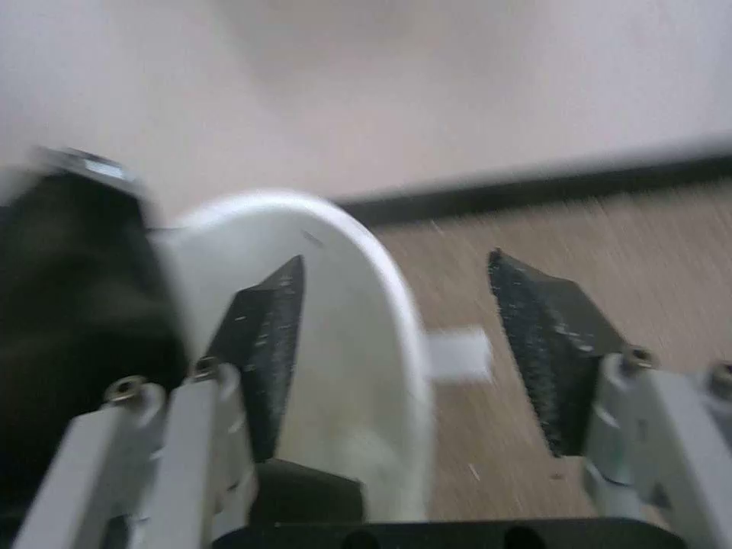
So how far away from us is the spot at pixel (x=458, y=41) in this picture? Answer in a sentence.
Along the camera's viewing axis, the spot at pixel (x=458, y=41) is 41.6 centimetres out.

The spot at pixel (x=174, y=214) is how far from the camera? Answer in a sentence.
From where the picture was taken, the spot at pixel (x=174, y=214) is about 64.4 centimetres away.

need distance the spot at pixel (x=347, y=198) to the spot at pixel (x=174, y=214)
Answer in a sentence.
The Euclidean distance from the spot at pixel (x=347, y=198) to the spot at pixel (x=174, y=214) measures 31.8 centimetres.

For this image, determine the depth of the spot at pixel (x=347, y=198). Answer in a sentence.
The spot at pixel (x=347, y=198) is at a depth of 57.7 centimetres.

